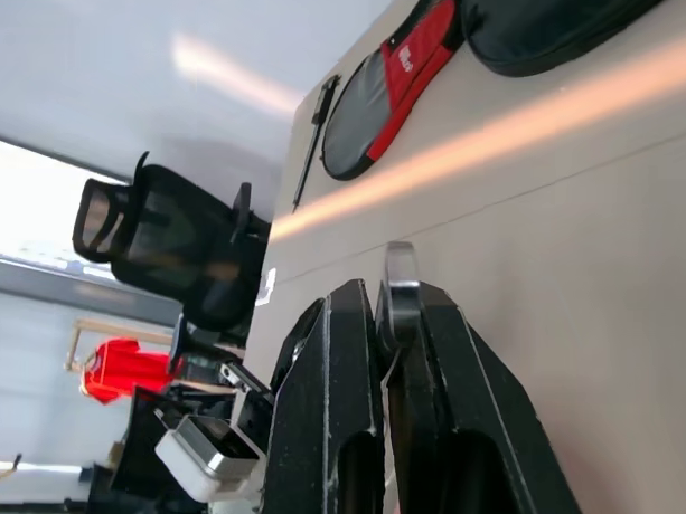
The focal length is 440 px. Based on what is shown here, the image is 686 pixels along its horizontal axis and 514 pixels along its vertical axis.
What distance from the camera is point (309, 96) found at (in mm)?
847

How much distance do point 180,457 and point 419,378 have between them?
0.806 feet

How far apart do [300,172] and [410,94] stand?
1.094 feet

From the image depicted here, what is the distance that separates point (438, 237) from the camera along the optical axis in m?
0.401

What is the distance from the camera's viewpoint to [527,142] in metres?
0.339

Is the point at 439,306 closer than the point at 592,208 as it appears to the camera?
Yes

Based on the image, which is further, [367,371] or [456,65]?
[456,65]

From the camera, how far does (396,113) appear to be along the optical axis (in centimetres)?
50.3

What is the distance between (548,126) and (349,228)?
28.0 centimetres

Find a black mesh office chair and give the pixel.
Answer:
[167,253]

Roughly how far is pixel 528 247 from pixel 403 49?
0.310 metres

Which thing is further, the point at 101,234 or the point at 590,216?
the point at 101,234

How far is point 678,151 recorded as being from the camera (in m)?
0.242

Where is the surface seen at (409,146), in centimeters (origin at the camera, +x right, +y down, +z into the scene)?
(7.3, -12.1, 48.5)

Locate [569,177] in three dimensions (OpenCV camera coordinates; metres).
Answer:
(0.152, -0.054, 0.299)

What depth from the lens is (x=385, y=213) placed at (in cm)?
49.2

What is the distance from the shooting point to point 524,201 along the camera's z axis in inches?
12.84

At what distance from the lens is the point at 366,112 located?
56.3 cm
